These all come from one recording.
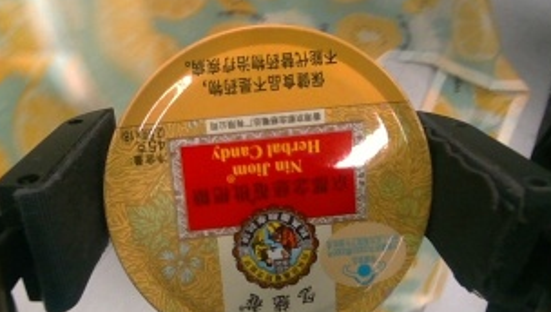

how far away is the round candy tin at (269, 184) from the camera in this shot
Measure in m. 0.077 m
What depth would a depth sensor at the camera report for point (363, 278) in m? 0.084 m
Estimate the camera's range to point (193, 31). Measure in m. 0.264 m
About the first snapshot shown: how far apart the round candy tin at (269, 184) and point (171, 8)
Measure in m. 0.229 m
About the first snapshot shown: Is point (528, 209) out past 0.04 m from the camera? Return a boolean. True
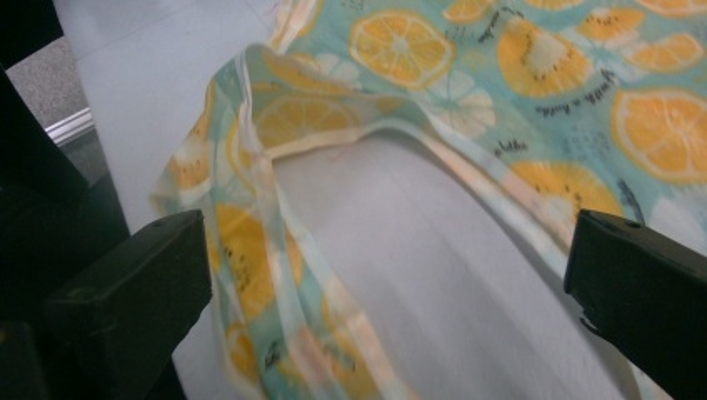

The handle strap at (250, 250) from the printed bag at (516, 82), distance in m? 0.141 m
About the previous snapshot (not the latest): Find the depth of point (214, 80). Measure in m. 0.075 m
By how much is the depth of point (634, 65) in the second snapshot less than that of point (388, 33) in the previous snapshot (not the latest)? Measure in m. 0.133 m
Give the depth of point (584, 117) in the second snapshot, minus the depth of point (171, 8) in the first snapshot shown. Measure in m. -0.110 m
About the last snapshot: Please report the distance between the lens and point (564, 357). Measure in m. 0.119 m
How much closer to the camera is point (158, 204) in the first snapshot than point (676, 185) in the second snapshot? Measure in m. 0.066 m
